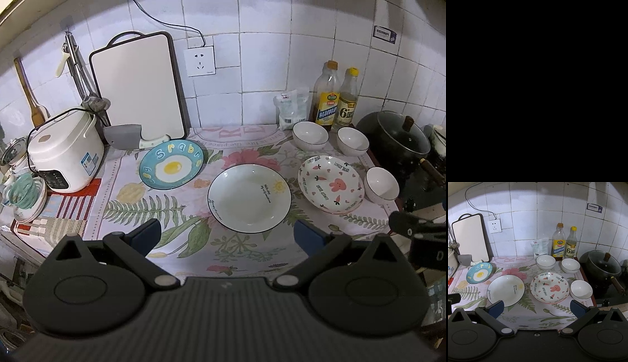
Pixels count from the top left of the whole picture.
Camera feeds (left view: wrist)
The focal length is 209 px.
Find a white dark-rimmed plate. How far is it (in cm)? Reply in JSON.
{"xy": [249, 198], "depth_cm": 50.4}
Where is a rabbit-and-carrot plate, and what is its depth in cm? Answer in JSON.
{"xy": [331, 183], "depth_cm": 52.5}
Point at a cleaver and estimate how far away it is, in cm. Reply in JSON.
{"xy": [122, 136], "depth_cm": 66.2}
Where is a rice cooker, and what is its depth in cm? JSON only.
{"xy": [64, 153], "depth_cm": 46.0}
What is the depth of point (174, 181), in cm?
57.3
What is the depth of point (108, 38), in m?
0.45
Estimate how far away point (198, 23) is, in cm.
46.7
